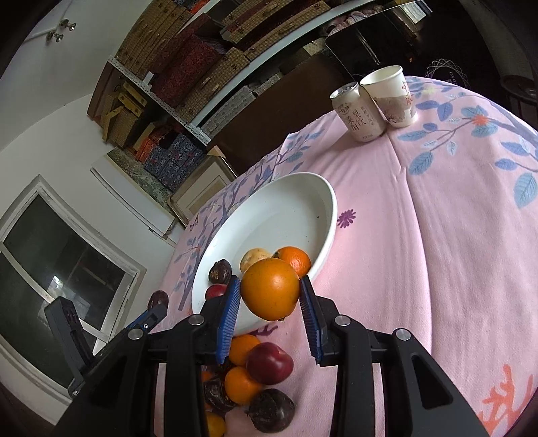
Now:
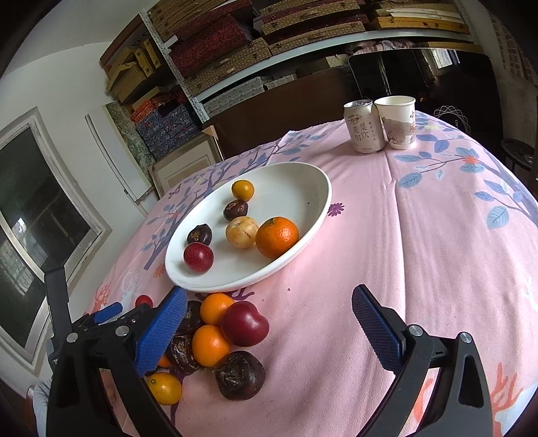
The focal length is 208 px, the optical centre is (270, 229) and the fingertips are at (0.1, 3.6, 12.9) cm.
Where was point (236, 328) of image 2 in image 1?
[261, 370]
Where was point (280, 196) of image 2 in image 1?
[289, 213]
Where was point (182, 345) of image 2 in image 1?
[215, 388]
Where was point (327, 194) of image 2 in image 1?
[331, 205]
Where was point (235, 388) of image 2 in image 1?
[266, 424]
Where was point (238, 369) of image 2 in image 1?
[266, 408]
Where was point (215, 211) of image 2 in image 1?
[231, 241]
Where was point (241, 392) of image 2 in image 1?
[273, 427]
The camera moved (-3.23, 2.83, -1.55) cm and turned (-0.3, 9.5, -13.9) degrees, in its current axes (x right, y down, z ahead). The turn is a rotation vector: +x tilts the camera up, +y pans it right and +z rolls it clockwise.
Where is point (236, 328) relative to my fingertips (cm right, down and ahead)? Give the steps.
In image 1: (261, 370)
Lens distortion: too large to triangulate
Estimated depth: about 15.3 cm
Right of the camera: about -2.7 cm
Down from the camera: about 8.1 cm
From the fingertips = (right, down, depth) - fingertips = (-2.7, 8.1, 15.3) - (0.1, 3.6, 12.9) = (-2.8, 4.5, 2.4) cm
Between the fingers? no
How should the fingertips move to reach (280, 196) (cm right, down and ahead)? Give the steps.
In image 1: (289, 213)
Lens distortion: small
With the camera's turn undone = (289, 213) rotated by (0.3, -9.5, 13.9) degrees = (258, 213)
Shift in x = 258 - 280 = -22 px
Pixels from centre = 258 - 270 = -12 px
Depth = (focal length * move right - pixels from centre * move ahead) / shift = (208 * (-3.23) - (-12) * (-1.55)) / (-22) = (-671.84 - 18.6) / (-22) = -690.44 / (-22) = 31.4 cm
Right of the camera = (x - centre x) * depth / focal length = (280 - 270) * 31.4 / 208 = 1.5 cm
Down from the camera = (y - centre y) * depth / focal length = (196 - 229) * 31.4 / 208 = -5.0 cm
From the fingertips = (right, down, depth) - fingertips = (1.5, -5.0, 31.4) - (0.1, 3.6, 12.9) = (1.4, -8.6, 18.5) cm
Between the fingers? no
